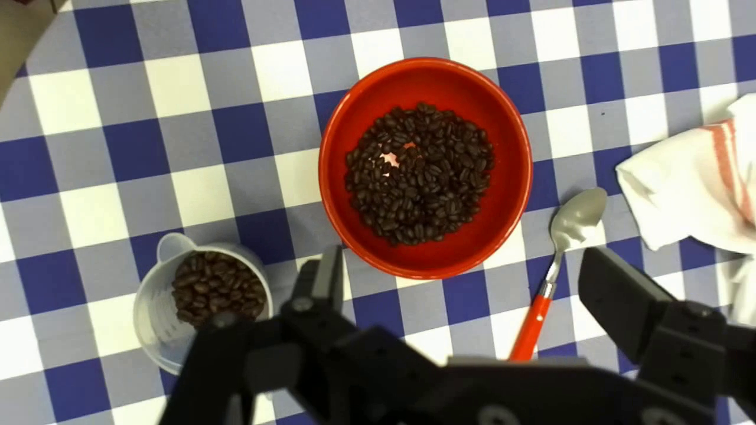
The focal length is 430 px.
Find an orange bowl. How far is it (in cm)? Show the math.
Position in the image: (425, 261)
Edges: (377, 268), (472, 69)
Span in pixels = sqrt((472 - 377)**2 + (268 - 69)**2) = 221 px
True span ~ 16.6 cm
Depth = focal length * true span / span in pixels = 430 * 16.6 / 221 = 32.3 cm
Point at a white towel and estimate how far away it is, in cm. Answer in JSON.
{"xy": [679, 183], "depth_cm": 40.3}
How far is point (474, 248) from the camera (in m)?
0.347
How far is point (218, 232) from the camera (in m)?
0.349
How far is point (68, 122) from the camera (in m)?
0.327
